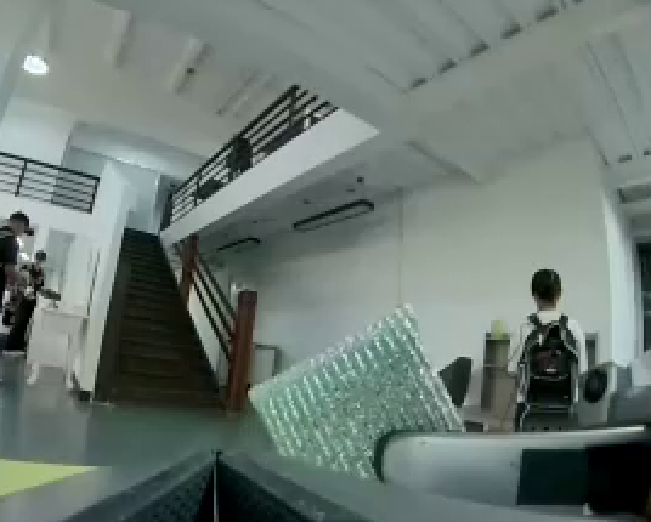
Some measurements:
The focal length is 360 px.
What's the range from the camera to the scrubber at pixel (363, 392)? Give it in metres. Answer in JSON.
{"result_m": 0.157}
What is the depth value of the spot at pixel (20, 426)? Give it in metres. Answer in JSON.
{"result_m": 1.561}
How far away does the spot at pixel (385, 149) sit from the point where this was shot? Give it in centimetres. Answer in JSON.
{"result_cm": 291.5}
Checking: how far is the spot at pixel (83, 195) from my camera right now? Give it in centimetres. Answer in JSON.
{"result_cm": 521.7}
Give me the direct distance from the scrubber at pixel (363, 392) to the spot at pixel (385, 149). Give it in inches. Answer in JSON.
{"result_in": 115.9}
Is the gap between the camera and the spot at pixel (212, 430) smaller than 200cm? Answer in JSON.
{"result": false}
